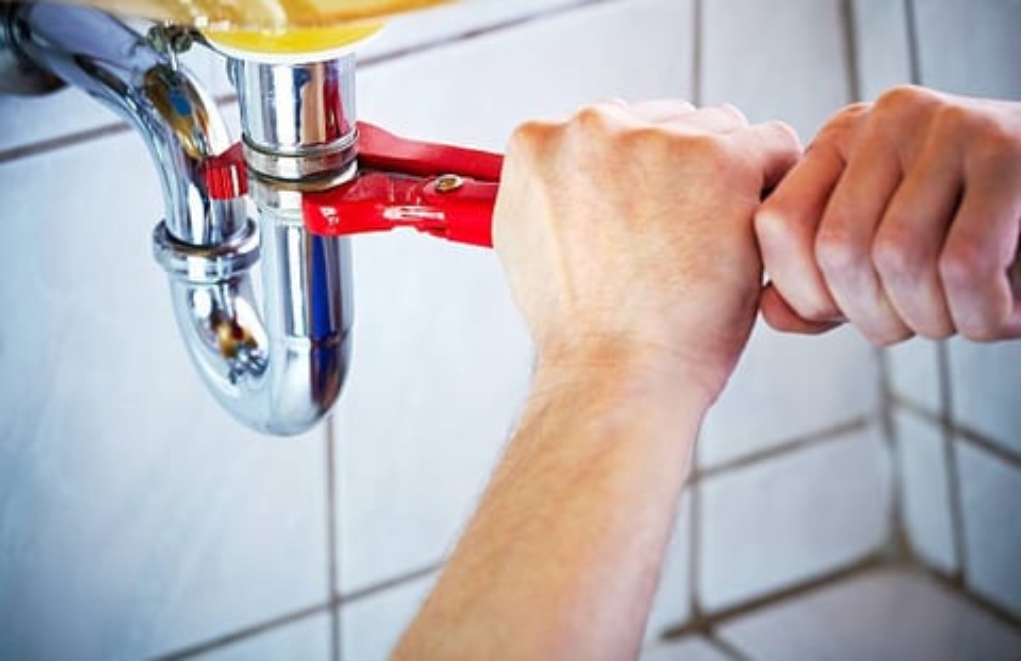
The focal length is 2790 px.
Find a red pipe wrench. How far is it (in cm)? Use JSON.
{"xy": [411, 190], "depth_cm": 130.8}
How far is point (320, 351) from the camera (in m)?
1.410
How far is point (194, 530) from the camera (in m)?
1.689
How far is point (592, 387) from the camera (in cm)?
128.2
